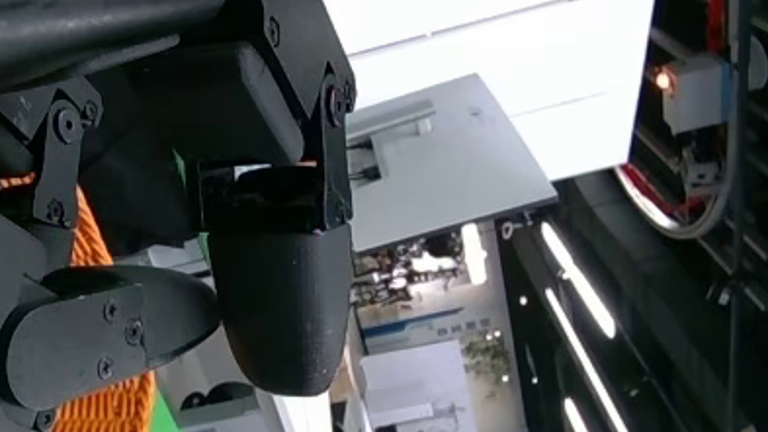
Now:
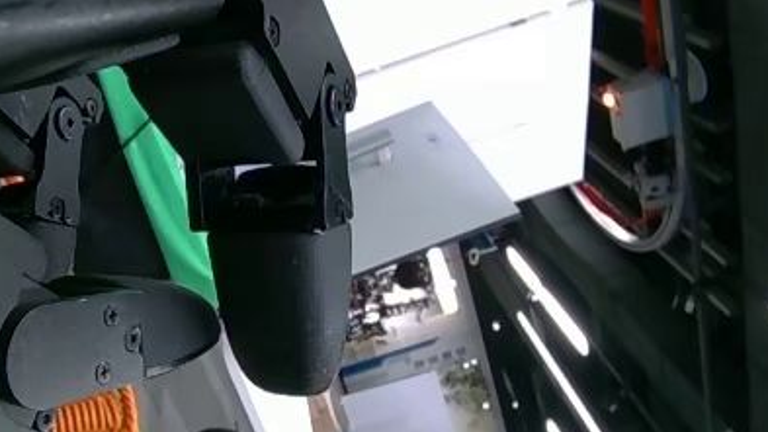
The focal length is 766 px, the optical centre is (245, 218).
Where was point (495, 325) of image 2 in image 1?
[522, 299]
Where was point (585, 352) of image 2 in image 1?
[611, 335]
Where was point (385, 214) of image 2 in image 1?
[420, 187]
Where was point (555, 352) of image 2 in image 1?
[581, 332]
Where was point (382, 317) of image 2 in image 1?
[408, 283]
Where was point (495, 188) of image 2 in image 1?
[533, 168]
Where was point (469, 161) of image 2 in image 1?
[511, 138]
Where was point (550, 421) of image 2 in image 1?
[568, 399]
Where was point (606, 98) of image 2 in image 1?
[661, 79]
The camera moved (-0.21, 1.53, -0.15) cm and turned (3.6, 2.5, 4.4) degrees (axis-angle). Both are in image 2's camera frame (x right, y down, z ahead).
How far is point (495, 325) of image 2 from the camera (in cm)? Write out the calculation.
In image 1: (522, 299)
Lens distortion: small
Corrected for the turn = (522, 299) rotated by (-3.6, -2.5, -4.4) degrees = (494, 326)
Parallax in x = 494 - 495 = -1 px, too small to triangulate
Depth ≈ 490.9 cm
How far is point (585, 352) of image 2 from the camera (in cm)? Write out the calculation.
In image 1: (611, 335)
Lens distortion: small
Corrected for the turn = (611, 335) rotated by (-3.6, -2.5, -4.4) degrees = (584, 355)
Parallax in y = 355 - 352 = 3 px, too small to triangulate
Depth ≈ 487.0 cm
